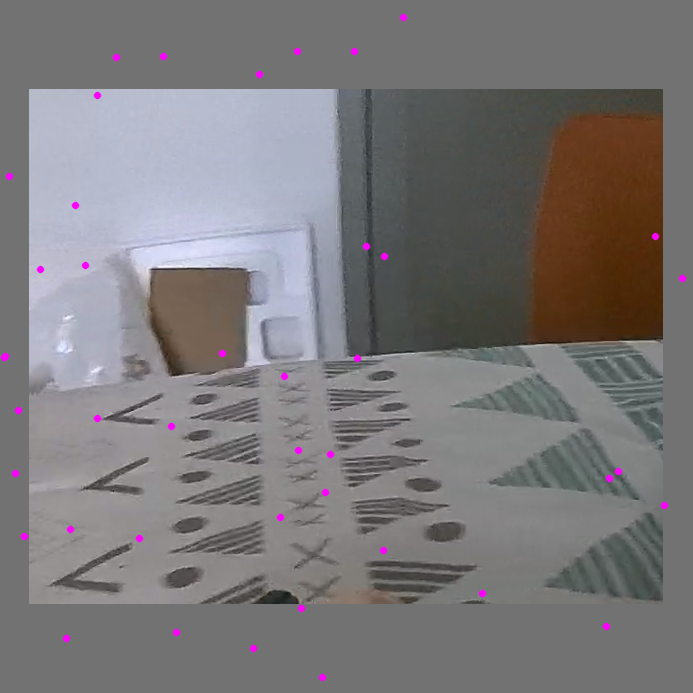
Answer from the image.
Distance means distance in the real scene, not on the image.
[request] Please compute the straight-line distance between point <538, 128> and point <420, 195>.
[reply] 0.33 m
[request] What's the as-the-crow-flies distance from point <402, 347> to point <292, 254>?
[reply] 0.37 m
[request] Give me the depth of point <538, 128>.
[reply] 1.60 m
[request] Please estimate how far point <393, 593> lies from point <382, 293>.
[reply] 1.47 m
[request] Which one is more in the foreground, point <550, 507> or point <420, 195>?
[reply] point <550, 507>
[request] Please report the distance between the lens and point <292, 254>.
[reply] 1.70 m
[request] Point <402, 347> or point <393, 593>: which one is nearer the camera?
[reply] point <393, 593>
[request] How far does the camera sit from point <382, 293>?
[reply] 1.75 m
